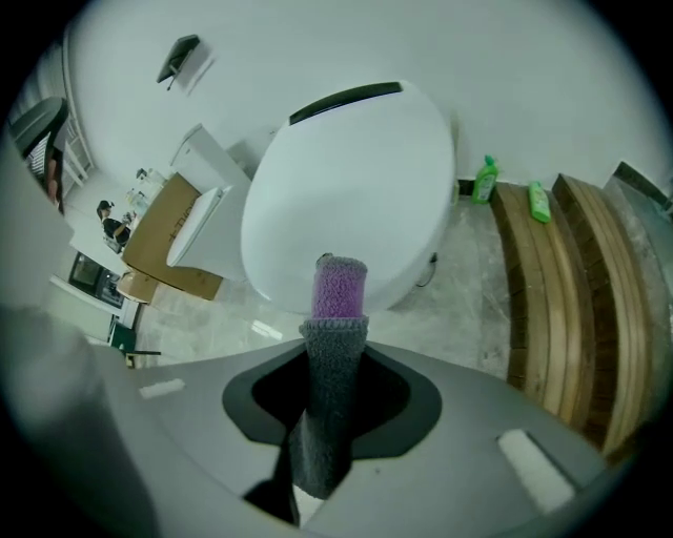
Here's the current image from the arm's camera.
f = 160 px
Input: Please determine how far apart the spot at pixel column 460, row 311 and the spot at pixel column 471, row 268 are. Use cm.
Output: 17.0 centimeters
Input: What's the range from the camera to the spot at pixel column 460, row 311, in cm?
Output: 43.9 centimeters
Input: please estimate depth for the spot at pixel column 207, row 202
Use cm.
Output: 61.0 centimeters
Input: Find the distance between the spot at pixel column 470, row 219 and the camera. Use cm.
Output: 55.3 centimeters
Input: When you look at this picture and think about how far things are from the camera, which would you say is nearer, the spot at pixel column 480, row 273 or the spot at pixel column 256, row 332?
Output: The spot at pixel column 480, row 273
